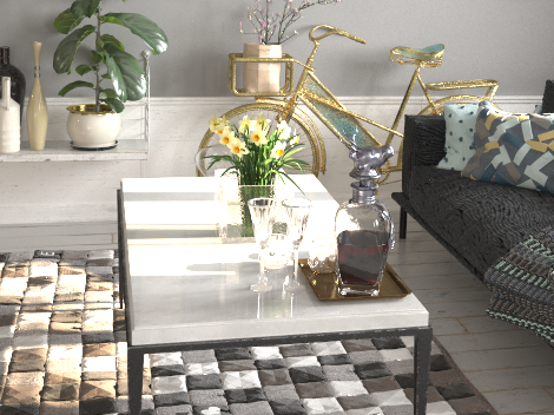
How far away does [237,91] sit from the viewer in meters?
5.00

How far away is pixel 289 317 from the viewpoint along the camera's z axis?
2.56 meters

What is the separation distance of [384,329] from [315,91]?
8.35 feet

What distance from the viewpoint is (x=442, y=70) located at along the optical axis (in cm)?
528

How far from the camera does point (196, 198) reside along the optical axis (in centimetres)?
360

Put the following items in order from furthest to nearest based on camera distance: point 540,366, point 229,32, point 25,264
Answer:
point 229,32 → point 25,264 → point 540,366

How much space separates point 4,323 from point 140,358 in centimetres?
148

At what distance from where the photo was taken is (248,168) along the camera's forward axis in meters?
3.13

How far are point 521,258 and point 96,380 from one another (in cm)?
140

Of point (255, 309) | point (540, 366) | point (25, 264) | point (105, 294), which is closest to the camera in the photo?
point (255, 309)

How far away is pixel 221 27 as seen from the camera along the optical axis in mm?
5040

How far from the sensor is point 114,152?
4.82m

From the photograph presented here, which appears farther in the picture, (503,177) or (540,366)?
(503,177)

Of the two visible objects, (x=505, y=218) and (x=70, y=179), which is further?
(x=70, y=179)

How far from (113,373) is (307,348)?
640mm

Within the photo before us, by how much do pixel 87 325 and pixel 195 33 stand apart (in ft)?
5.68

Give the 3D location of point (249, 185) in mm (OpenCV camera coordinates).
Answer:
(-79, -65, 3072)

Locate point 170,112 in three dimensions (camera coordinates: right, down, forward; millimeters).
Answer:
(-513, -460, 5110)

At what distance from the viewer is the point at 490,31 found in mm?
5268

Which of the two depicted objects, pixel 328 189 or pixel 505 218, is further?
pixel 328 189

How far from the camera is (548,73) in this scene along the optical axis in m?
5.38

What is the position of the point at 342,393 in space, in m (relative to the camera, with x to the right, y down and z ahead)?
(0.21, 0.57, 3.33)

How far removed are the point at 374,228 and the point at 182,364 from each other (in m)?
1.13
